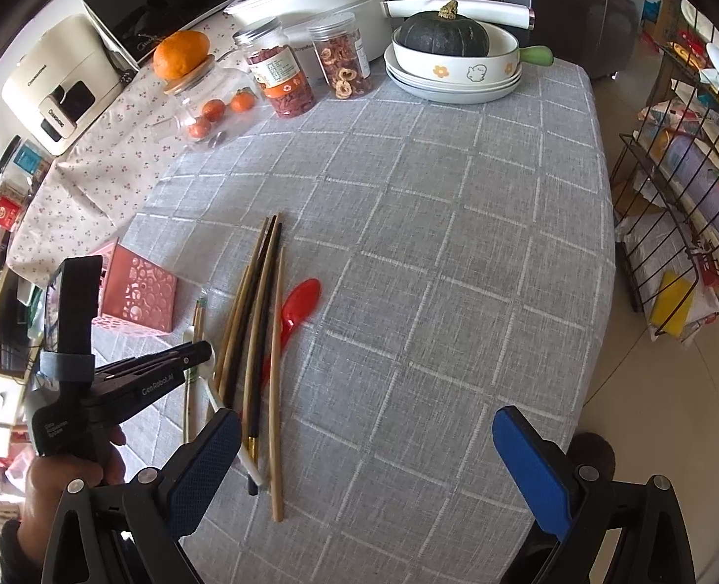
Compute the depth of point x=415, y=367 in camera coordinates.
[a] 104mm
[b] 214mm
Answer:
[b]
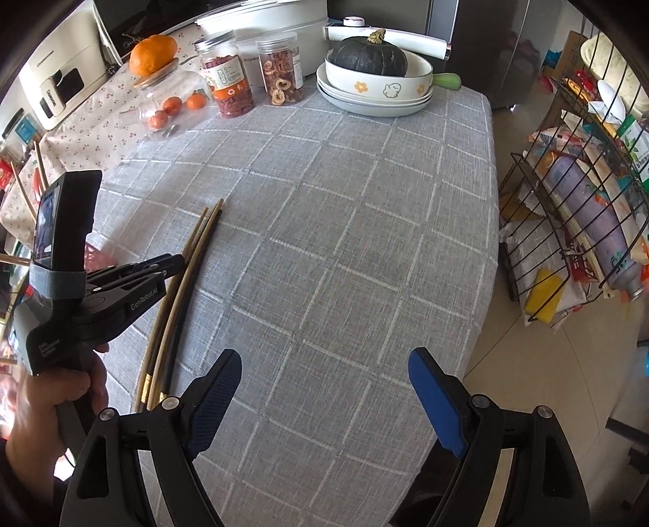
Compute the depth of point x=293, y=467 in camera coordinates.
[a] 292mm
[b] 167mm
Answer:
[b]
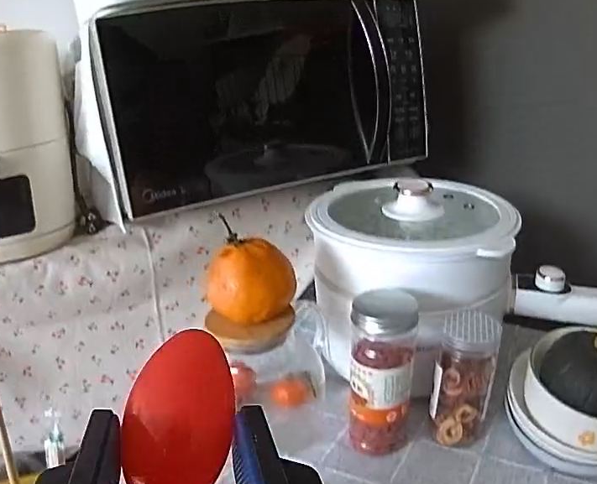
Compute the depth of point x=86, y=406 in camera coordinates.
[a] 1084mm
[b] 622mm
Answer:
[b]
